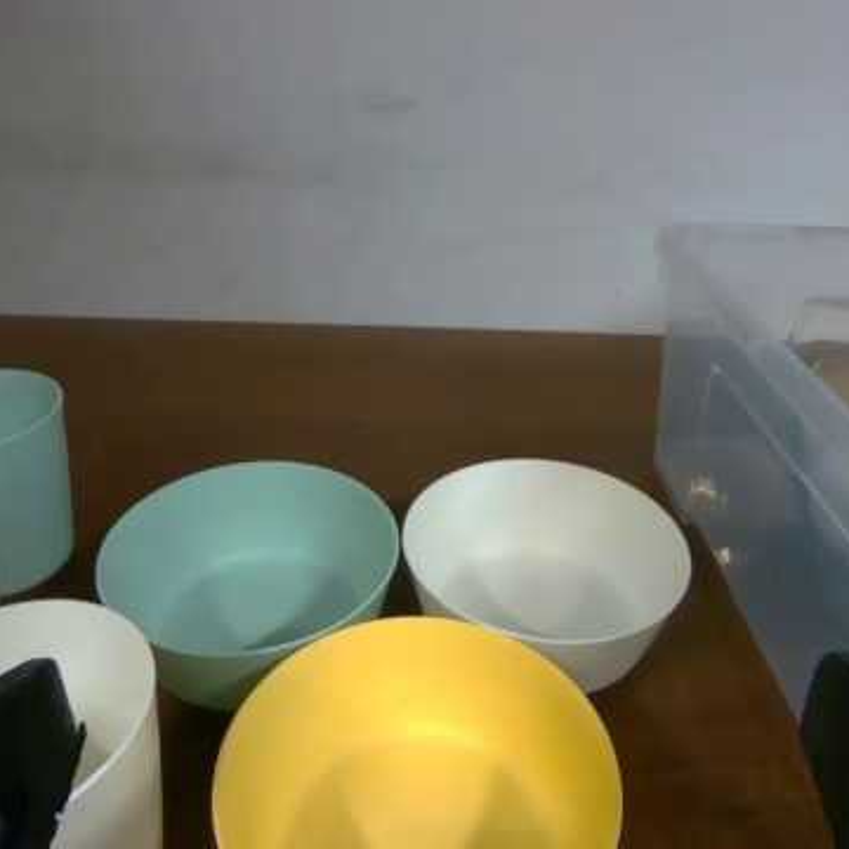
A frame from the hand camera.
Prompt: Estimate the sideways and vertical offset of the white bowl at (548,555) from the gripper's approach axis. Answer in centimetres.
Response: Go 5.0 centimetres to the right and 15.1 centimetres down.

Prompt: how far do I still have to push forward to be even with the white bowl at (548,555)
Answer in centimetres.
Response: 24.2 centimetres ahead.

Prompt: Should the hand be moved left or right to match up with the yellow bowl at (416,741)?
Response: left

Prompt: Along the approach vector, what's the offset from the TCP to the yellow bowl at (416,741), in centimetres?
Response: 13.2 centimetres.

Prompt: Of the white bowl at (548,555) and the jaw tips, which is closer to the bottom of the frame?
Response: The jaw tips are nearer the bottom of the frame than the white bowl at (548,555).

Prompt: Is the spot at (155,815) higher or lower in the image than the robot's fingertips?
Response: In the image, the spot at (155,815) appears lower than the robot's fingertips.

